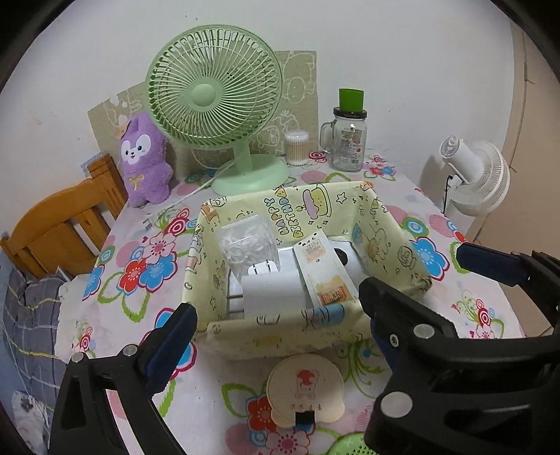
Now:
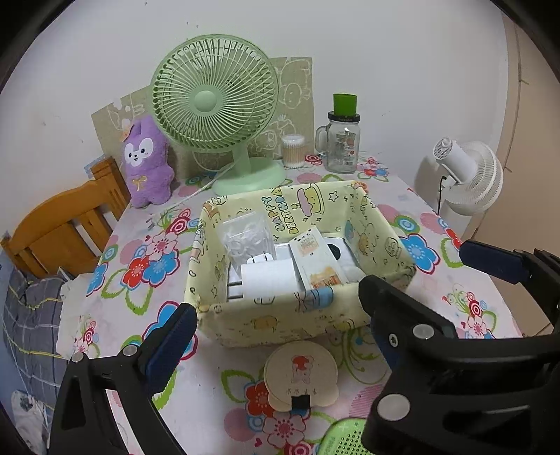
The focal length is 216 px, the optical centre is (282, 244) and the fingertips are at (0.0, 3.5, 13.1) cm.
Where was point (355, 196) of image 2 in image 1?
[364, 198]
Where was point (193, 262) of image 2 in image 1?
[189, 273]
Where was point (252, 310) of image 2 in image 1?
[254, 330]
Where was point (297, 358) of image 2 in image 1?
[302, 373]
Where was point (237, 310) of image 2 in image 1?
[238, 329]
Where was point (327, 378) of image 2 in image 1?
[332, 394]
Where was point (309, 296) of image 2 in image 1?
[318, 316]
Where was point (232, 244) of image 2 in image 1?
[232, 250]
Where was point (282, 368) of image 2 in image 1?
[286, 383]
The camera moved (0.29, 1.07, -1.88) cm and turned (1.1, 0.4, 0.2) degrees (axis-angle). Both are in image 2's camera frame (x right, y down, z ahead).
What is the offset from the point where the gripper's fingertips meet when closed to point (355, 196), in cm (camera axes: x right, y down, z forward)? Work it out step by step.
Match in image 1: (364, 198)
Lens distortion: small
Corrected for the turn = (364, 198) rotated by (-1.1, -0.4, -0.2) degrees = (362, 202)
Parallax in x = 362 − 355 = 7 px, too small to triangulate
Depth by eye ≈ 25.6 cm
Right of the camera ≈ 9.2 cm
Down from the camera ≈ -6.1 cm
From the fingertips = (right, down, depth) − fingertips = (9.2, -6.1, 25.6) − (0.0, 3.5, 13.1) = (9.2, -9.6, 12.5) cm
If I closed now, would that point be between the fingertips? no
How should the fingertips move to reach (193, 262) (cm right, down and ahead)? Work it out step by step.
Match in image 1: (189, 273)
Lens distortion: small
Corrected for the turn = (189, 273) rotated by (-1.1, -0.4, -0.2) degrees = (187, 278)
Parallax in y = 278 − 262 = 16 px
Pixels from centre = 278 − 244 = 34 px
Depth = (focal length × move down − pixels from centre × move ahead) / parallax = (216 × 1.07 − 34 × (-1.88)) / 16 = (231.12 − (-63.92)) / 16 = 295.04 / 16 = 18.4 cm
Right of the camera ≈ -8.1 cm
Down from the camera ≈ 1.6 cm
From the fingertips = (right, down, depth) − fingertips = (-8.1, 1.6, 18.4) − (0.0, 3.5, 13.1) = (-8.1, -1.9, 5.3) cm
If I closed now, would that point be between the fingertips? no
